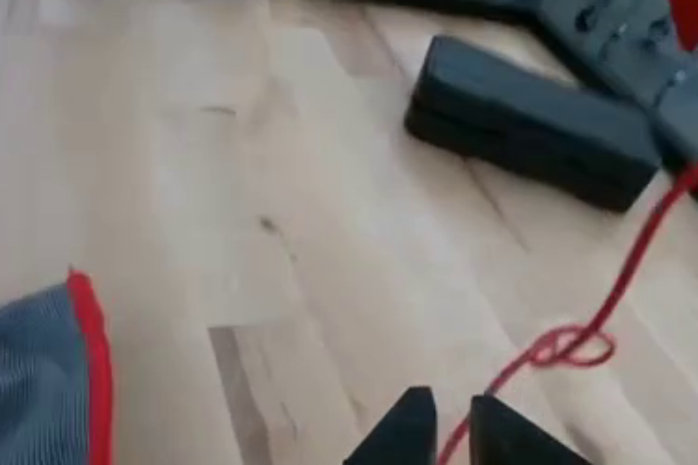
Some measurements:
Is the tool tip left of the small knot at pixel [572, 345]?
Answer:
Yep
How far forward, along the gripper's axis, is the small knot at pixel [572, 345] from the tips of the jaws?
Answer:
About 17 cm
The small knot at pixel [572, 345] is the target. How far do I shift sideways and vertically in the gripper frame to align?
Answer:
Right: 7 cm; down: 6 cm
